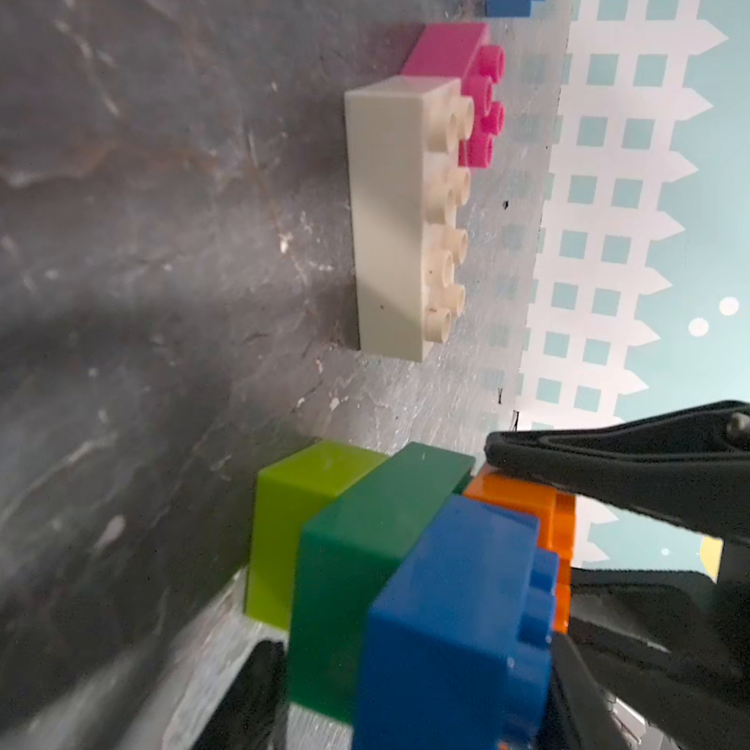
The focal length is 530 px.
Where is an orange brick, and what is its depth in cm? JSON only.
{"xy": [533, 498], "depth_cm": 13.5}
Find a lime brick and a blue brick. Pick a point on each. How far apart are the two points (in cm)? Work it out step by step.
Lime brick: at (303, 482), depth ≈ 11.1 cm
Blue brick: at (460, 616), depth ≈ 8.3 cm
Offset in the image plane ≈ 3.3 cm
Depth offset = 11.1 - 8.3 = 2.8 cm
Straight-line distance = √(offset in the image plane² + depth offset²) = √(3.3² + 2.8²) = 4.3 cm
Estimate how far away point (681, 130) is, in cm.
57.0
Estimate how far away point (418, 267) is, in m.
0.14
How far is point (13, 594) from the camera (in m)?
0.06
